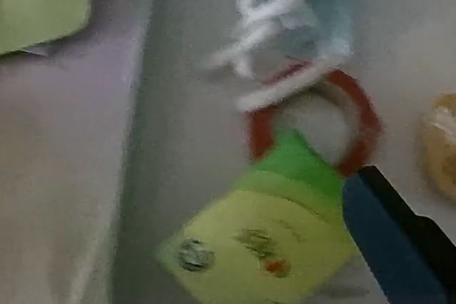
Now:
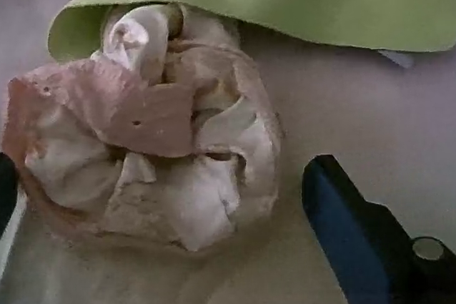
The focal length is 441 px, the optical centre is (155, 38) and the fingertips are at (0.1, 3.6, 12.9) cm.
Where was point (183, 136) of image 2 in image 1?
out of view
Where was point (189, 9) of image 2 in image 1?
out of view
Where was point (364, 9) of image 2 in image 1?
[7, 25]
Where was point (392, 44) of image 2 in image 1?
[31, 41]
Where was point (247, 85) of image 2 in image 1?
out of view
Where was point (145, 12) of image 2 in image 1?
out of view
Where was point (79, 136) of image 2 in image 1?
out of view
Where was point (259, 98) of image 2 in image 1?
out of view
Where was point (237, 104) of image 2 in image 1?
out of view
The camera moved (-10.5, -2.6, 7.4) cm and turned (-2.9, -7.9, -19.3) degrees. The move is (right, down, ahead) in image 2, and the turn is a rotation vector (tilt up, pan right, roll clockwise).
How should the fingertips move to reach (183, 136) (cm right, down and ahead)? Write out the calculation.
Match in image 1: out of view, so can't triangulate
Depth by eye ≈ 10.8 cm
Right of the camera = (x - centre x) × depth / focal length = (183 - 155) × 10.8 / 441 = 0.7 cm
Down from the camera = (y - centre y) × depth / focal length = (136 - 38) × 10.8 / 441 = 2.4 cm
Offset = (right, down, depth) - fingertips = (0.7, 2.4, 10.8) - (0.1, 3.6, 12.9) = (0.6, -1.2, -2.1) cm
Would the fingertips close on that exact spot? maybe
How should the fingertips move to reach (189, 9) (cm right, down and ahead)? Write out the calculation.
Match in image 1: out of view, so can't triangulate
Depth by eye ≈ 12.6 cm
Right of the camera = (x - centre x) × depth / focal length = (189 - 155) × 12.6 / 441 = 1.0 cm
Down from the camera = (y - centre y) × depth / focal length = (9 - 38) × 12.6 / 441 = -0.8 cm
Offset = (right, down, depth) - fingertips = (1.0, -0.8, 12.6) - (0.1, 3.6, 12.9) = (0.9, -4.4, -0.3) cm
Would the fingertips close on that exact spot? no
